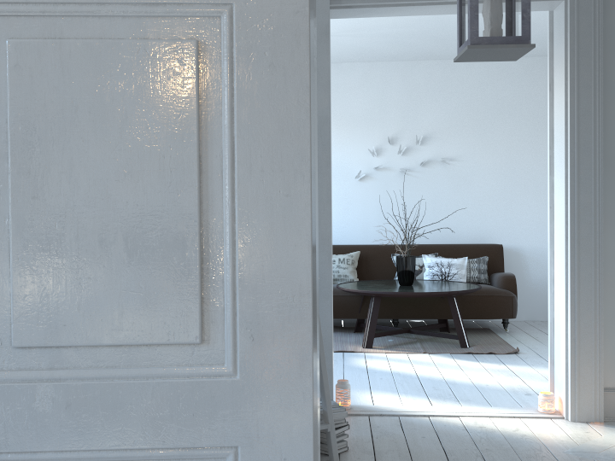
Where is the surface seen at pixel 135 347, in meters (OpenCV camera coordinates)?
(-0.28, 0.19, 1.21)

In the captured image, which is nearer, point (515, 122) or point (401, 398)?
point (401, 398)

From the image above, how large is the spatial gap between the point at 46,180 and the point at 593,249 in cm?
363

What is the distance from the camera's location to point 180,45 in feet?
3.96

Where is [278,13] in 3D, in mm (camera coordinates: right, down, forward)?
(-47, -351, 1223)

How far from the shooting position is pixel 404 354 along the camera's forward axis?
628 cm

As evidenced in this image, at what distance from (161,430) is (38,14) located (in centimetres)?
70

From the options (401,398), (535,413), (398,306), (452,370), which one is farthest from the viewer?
(398,306)

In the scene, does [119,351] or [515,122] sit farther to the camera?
[515,122]

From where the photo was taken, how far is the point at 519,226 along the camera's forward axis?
824cm

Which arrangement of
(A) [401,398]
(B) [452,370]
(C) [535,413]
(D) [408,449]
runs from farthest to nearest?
(B) [452,370] → (A) [401,398] → (C) [535,413] → (D) [408,449]

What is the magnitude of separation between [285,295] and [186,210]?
212 mm

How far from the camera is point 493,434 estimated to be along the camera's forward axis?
3994 millimetres

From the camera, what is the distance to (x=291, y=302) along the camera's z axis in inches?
48.5

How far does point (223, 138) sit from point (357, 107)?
7191 millimetres

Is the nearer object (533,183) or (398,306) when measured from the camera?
(398,306)

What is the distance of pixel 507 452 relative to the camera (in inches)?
145

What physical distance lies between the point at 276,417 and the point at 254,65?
0.57m

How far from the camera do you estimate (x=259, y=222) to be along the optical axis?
4.02 ft

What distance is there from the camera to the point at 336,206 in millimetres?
8310

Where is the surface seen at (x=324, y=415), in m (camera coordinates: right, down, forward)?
(0.08, 0.87, 3.56)

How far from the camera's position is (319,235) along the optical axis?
13.9 feet

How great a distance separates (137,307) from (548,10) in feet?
12.8
